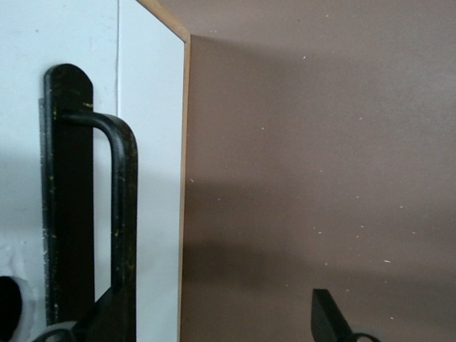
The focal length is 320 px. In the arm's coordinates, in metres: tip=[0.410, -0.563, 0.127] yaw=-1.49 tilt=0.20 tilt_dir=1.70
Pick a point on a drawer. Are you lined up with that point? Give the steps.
Drawer: at (152, 193)
Going straight down, the gripper lands at: (258, 239)
Offset right in the image ~ -0.072 m
Offset up in the image ~ 0.051 m
Image right, in the arm's axes = (cos(yaw), sin(yaw)) = (cos(-1.49), sin(-1.49)) = (0.081, -0.997)
Image up, in the arm's axes = (-sin(yaw), cos(yaw)) = (0.997, 0.081)
Move = offset right * image right + offset up * image up = -0.072 * (0.081, -0.997) + 0.051 * (0.997, 0.081) = (0.045, 0.076) m
Goal = tip + move = (0.410, -0.563) + (0.045, 0.076) = (0.455, -0.487) m
Distance to move = sqrt(0.045**2 + 0.076**2) = 0.088 m
Lined up (within 0.02 m)? 0.088 >= 0.02, so no
